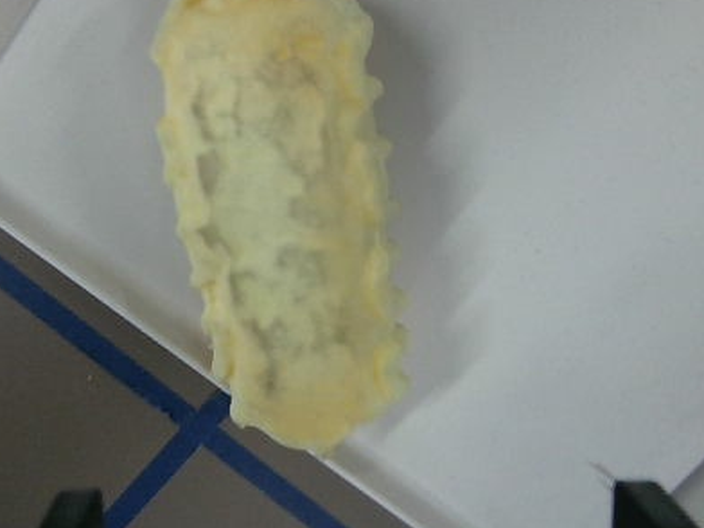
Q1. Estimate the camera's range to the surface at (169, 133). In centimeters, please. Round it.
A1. It's 25 cm away.

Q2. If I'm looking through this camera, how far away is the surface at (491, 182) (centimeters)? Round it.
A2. Somewhere near 29 cm.

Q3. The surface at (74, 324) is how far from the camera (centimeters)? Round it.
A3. 30 cm, roughly.

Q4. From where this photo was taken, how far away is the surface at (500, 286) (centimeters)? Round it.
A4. The camera is 30 cm from the surface at (500, 286).

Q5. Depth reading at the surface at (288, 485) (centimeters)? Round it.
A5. Its depth is about 32 cm.

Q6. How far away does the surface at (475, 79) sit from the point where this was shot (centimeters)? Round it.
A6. Approximately 28 cm.

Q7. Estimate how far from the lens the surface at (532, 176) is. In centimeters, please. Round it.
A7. It's about 29 cm away.

